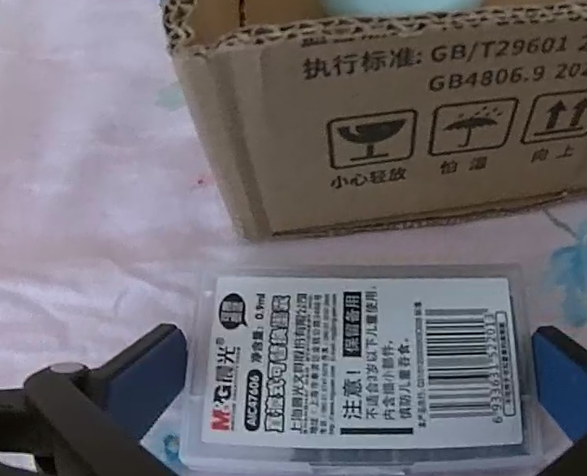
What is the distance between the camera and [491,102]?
0.407 ft

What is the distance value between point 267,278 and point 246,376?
0.027 metres

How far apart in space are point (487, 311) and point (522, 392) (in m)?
0.023

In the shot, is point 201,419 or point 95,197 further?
point 95,197

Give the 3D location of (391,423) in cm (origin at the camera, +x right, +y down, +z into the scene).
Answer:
(2.2, 4.4, 13.5)

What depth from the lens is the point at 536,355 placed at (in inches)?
5.21

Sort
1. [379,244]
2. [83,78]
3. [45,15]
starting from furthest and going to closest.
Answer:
[45,15] > [83,78] > [379,244]

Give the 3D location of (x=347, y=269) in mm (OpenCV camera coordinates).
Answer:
(14, 8, 155)

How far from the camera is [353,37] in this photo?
105 millimetres

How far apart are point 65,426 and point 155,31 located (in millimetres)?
174

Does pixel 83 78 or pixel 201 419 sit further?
pixel 83 78

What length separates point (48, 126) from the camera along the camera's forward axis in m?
0.197

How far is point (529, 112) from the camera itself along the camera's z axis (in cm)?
12.9

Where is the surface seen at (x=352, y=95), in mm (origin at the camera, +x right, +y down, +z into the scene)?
(12, -29, 119)

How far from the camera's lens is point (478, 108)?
0.126 m

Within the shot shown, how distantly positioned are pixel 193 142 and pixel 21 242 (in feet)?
0.209

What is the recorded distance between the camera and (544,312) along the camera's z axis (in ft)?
0.504

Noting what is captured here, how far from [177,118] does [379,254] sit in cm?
8.2

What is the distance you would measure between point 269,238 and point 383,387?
53mm

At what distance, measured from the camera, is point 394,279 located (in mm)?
152

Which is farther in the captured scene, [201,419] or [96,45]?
[96,45]

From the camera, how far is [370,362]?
14.2 cm

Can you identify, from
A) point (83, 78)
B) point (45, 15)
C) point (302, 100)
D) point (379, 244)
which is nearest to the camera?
point (302, 100)
